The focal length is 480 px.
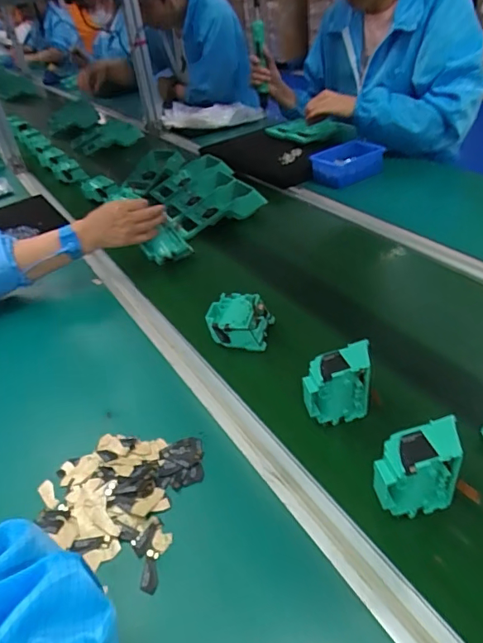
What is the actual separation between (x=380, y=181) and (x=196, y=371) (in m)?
0.854

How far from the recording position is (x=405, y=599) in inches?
14.46

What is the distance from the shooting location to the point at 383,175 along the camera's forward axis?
122.2cm

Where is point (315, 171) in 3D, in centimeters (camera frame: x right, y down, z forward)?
(16.7, -33.8, 108.4)

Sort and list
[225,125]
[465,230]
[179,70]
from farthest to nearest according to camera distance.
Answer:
[179,70] → [225,125] → [465,230]

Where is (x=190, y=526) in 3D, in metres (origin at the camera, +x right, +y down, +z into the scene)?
(-0.046, 0.187, 0.439)

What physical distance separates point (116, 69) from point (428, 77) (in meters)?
1.307

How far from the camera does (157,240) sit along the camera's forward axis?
822 millimetres

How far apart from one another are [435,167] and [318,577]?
3.554 ft

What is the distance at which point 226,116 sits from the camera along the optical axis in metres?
1.599

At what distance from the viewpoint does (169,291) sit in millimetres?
805

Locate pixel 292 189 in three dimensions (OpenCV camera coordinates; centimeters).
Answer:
(11.4, -29.6, 107.8)

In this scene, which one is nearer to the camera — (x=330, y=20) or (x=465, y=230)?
(x=465, y=230)

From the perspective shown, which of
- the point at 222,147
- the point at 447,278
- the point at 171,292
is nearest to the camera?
the point at 447,278

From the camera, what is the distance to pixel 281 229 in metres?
0.934

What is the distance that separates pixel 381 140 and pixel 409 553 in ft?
3.283

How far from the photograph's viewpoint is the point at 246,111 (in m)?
1.558

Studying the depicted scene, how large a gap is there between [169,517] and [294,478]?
12.3 cm

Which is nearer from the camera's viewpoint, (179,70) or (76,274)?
(76,274)

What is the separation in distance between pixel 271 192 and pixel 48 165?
0.707 m

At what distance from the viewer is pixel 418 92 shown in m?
1.205

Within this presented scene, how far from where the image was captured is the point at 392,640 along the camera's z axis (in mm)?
353

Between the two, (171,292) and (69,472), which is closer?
(69,472)
